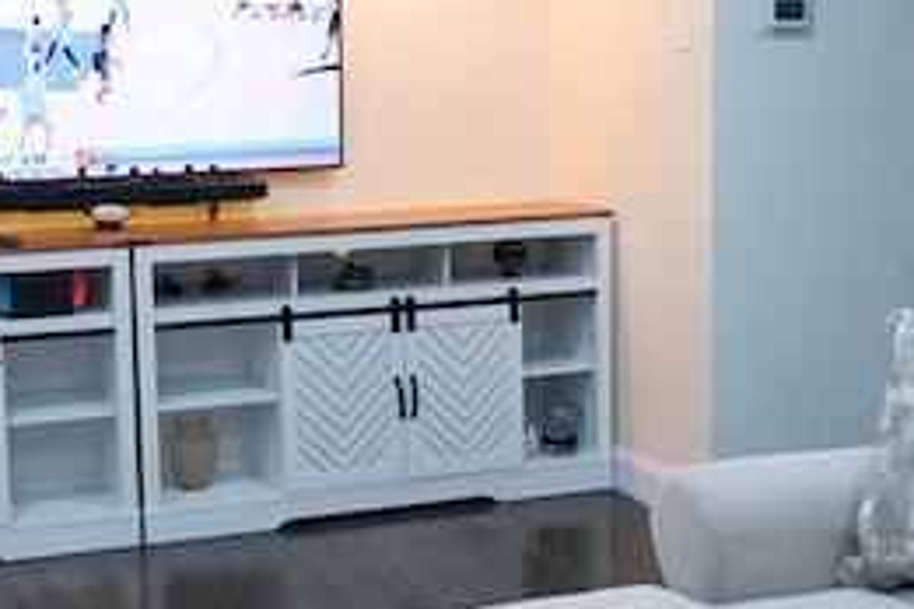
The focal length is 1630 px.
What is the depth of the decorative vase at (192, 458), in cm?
477.0
